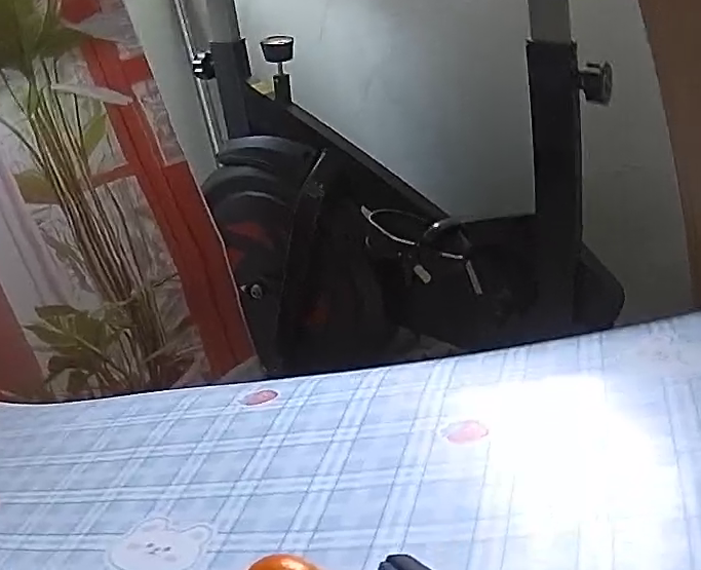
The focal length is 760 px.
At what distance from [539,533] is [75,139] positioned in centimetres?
96.5

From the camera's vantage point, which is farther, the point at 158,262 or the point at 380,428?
the point at 158,262

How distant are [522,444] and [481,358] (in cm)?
11.8

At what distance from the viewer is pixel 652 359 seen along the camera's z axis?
17.20 inches

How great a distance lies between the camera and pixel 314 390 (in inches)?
20.98

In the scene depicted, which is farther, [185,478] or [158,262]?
[158,262]

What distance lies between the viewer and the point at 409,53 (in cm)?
133.7

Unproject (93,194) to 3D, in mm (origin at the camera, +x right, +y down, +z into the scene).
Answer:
(-382, -142, 1111)

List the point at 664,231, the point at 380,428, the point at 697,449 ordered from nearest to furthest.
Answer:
the point at 697,449, the point at 380,428, the point at 664,231

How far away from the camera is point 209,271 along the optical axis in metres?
1.269

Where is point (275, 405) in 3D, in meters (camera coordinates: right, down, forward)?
(-0.051, 0.082, 0.521)

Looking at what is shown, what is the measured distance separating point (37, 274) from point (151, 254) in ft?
0.653

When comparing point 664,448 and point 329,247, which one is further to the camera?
point 329,247

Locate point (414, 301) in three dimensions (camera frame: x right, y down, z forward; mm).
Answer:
(96, 23, 1157)

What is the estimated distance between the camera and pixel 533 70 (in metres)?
0.911

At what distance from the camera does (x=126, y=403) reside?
1.966 ft

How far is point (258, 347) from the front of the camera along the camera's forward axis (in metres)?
1.408

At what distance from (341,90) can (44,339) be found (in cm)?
73.1

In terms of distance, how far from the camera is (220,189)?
1327mm

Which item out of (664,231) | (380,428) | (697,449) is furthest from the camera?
(664,231)

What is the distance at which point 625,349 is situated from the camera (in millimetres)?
461

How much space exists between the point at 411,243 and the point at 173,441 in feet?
1.573

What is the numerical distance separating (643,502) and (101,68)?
1041 millimetres
